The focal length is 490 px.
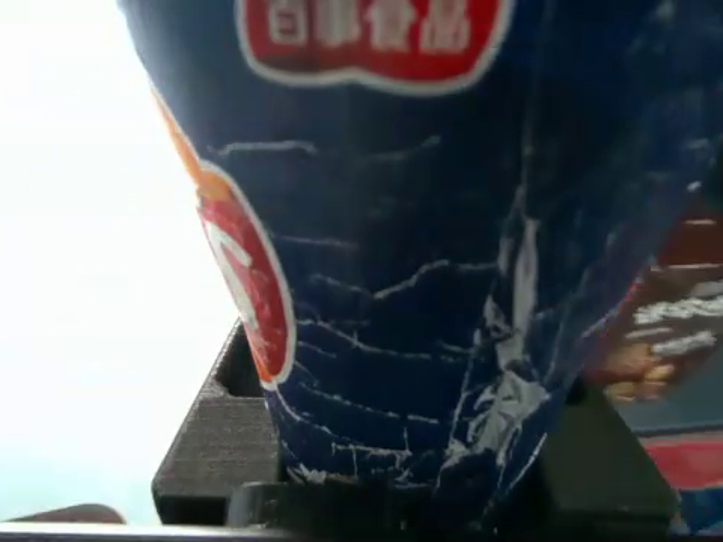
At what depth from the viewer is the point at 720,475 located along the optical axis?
34.5cm

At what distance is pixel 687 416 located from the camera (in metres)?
0.359

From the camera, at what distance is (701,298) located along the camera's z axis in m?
0.282

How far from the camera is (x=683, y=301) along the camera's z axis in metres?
0.282

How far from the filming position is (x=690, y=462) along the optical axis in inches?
13.51

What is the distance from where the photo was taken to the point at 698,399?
371 mm
